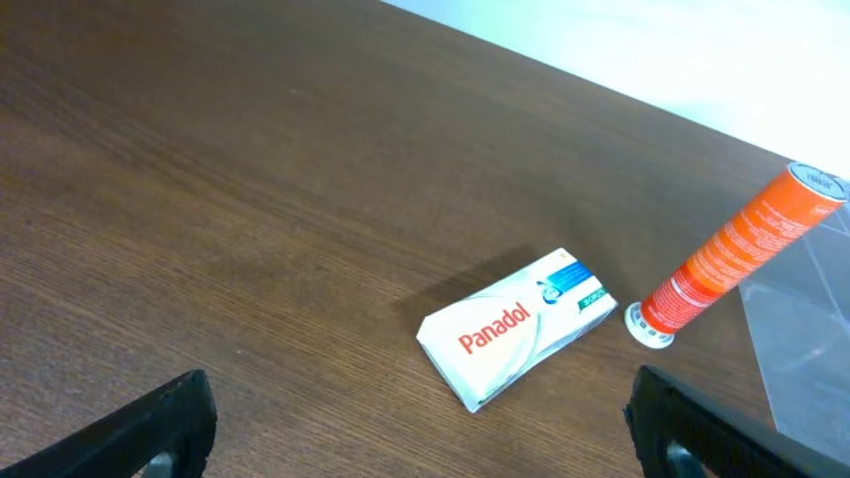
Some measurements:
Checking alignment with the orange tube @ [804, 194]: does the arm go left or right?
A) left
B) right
B)
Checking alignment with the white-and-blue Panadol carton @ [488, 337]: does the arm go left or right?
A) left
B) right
B)
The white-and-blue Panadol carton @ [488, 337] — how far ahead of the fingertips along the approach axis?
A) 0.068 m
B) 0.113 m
B)
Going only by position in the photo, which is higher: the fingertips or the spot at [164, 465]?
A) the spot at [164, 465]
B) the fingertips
B)
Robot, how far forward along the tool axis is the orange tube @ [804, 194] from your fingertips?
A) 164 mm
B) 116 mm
B)
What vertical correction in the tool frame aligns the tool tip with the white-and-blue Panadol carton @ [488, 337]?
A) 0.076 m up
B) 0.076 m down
B)
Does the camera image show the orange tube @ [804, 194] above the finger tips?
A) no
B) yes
B)
